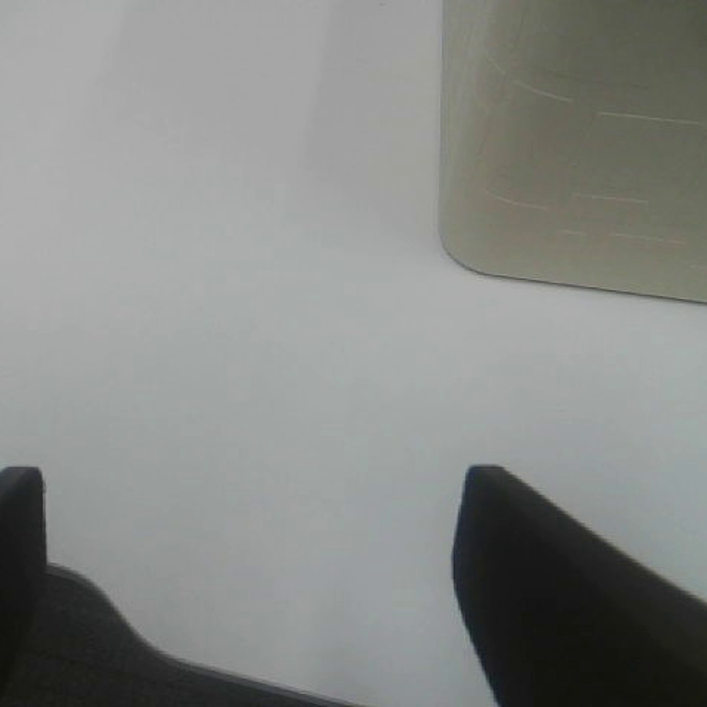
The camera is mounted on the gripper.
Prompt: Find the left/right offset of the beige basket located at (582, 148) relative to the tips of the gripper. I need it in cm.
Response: I'd say 15.2 centimetres to the right.

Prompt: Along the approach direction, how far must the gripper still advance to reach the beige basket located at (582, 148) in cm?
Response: It's 23.3 centimetres.

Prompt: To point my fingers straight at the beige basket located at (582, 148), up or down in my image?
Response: Looks like up.

